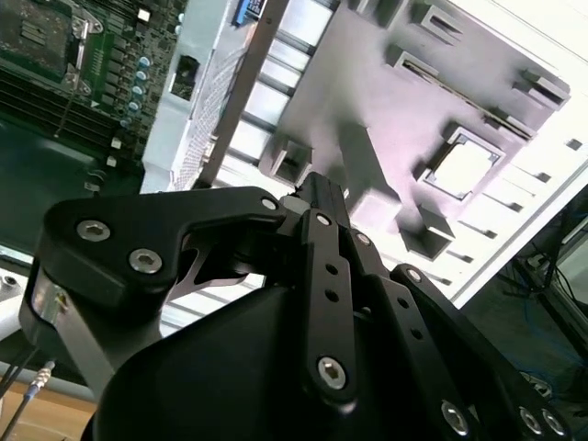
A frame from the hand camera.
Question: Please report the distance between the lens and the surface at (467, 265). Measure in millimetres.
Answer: 433

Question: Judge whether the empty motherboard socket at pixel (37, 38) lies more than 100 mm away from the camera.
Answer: yes

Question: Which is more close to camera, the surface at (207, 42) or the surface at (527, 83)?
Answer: surface at (207, 42)

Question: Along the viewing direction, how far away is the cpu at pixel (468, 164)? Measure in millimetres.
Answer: 343

